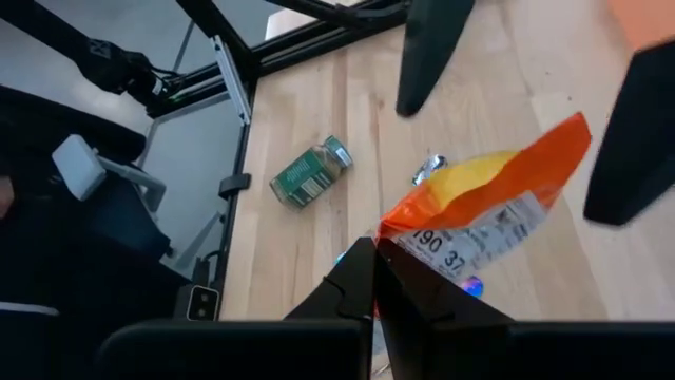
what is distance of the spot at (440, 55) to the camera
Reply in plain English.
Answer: The camera sees the spot at (440, 55) at a depth of 8.2 cm.
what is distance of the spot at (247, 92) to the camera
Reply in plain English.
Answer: The camera sees the spot at (247, 92) at a depth of 63.5 cm.
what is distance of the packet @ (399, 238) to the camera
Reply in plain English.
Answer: The camera sees the packet @ (399, 238) at a depth of 10.5 cm.
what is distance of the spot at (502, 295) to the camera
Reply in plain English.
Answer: The camera sees the spot at (502, 295) at a depth of 32.1 cm.
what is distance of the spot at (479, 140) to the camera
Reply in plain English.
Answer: The camera sees the spot at (479, 140) at a depth of 40.2 cm.
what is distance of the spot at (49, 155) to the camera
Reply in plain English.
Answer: The camera sees the spot at (49, 155) at a depth of 101.0 cm.
